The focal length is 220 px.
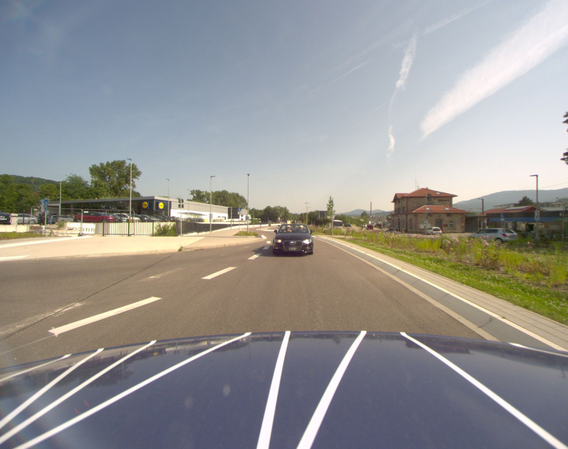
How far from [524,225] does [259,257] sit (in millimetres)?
39131

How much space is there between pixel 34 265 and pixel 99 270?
9.11 feet

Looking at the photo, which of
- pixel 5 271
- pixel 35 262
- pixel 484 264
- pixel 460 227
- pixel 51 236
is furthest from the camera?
pixel 460 227

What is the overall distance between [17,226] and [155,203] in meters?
45.3

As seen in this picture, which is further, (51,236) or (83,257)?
(51,236)

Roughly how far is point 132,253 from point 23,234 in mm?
12714

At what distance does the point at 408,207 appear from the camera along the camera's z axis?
173 feet

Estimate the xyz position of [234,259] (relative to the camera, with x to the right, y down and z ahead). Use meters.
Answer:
(-2.11, 1.46, 9.63)

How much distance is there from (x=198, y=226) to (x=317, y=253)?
60.9 feet

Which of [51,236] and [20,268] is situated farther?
[51,236]

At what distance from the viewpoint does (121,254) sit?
392 inches

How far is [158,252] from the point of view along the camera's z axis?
10.8m

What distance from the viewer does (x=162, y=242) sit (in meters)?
15.0

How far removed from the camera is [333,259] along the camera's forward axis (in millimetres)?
9472

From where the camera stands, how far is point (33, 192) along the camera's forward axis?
249 feet

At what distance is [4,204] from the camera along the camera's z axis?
71.6m

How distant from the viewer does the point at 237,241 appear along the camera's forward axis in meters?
15.4

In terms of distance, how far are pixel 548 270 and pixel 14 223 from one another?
29.3 m

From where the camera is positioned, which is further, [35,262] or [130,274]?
[35,262]

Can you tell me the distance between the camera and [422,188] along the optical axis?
55720mm

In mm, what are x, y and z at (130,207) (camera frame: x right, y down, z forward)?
(-19098, -2146, 28382)

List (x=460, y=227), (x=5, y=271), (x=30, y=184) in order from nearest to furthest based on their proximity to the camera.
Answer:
(x=5, y=271) → (x=460, y=227) → (x=30, y=184)

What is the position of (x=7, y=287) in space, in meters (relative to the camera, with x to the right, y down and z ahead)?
(-6.88, 1.57, 5.78)
